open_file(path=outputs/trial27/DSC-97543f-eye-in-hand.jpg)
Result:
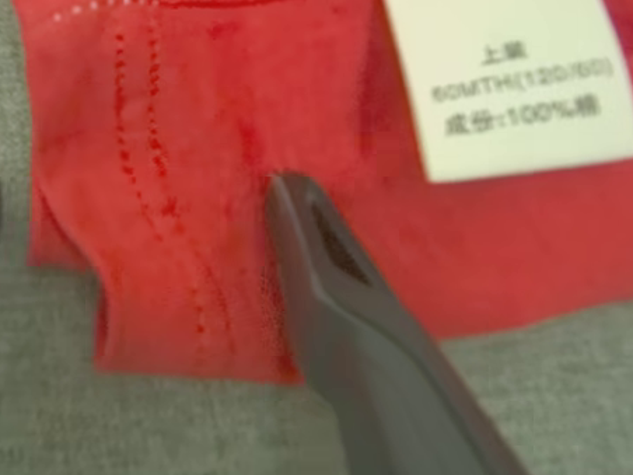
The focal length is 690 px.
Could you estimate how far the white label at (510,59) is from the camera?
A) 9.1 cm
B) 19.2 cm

A

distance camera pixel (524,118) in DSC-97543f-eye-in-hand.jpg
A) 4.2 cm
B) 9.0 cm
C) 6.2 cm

B

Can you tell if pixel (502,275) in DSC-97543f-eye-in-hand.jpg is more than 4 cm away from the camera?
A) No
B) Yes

B

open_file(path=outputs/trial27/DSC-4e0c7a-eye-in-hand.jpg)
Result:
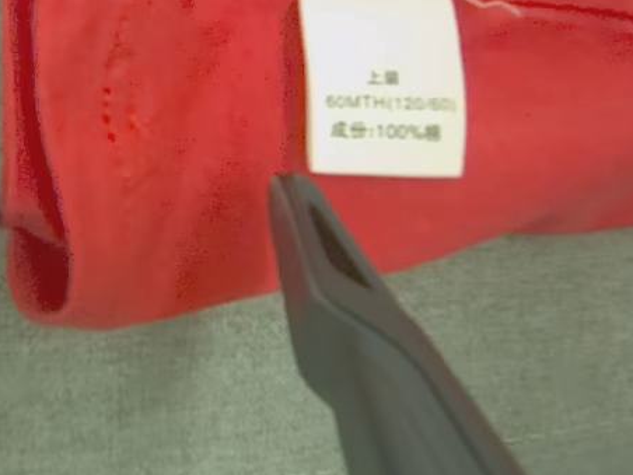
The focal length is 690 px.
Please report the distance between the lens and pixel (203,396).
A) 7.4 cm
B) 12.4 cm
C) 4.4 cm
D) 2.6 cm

B

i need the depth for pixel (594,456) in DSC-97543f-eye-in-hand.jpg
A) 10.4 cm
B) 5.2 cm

A

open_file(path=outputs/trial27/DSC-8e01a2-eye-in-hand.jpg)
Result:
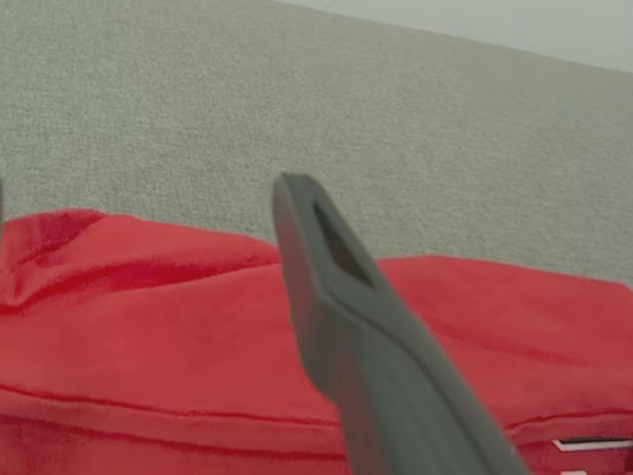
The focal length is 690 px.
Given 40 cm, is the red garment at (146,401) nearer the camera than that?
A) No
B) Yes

B

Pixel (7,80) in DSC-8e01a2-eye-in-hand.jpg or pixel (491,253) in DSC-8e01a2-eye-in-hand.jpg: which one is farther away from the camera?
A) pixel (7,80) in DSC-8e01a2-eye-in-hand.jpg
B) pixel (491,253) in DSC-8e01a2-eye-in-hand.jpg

B

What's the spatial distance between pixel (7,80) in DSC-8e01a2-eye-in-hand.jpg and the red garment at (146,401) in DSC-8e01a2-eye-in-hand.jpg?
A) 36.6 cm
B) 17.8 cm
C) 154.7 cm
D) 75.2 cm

B

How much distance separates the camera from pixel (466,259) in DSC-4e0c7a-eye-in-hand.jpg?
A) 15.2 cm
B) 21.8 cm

A

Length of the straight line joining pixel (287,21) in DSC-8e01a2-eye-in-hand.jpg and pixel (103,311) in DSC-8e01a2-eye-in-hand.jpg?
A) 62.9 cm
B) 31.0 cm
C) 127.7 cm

B

